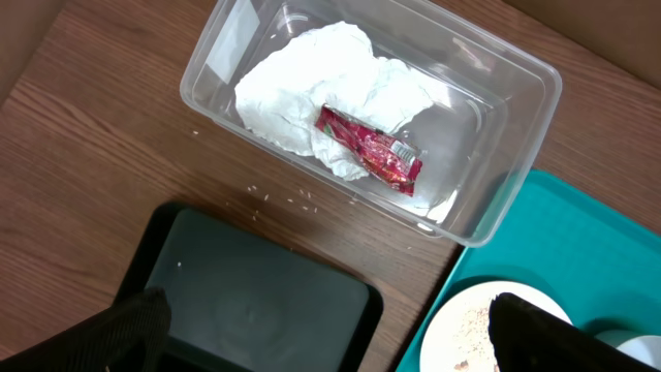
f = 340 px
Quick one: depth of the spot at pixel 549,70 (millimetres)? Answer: approx. 304 millimetres
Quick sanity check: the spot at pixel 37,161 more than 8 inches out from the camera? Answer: yes
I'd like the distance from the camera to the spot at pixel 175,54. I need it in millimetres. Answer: approx. 406 millimetres
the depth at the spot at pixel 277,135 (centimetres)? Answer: approx. 38.6 centimetres
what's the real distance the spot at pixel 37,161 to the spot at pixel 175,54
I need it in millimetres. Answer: approx. 209 millimetres
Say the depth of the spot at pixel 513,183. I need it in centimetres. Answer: approx. 30.6 centimetres
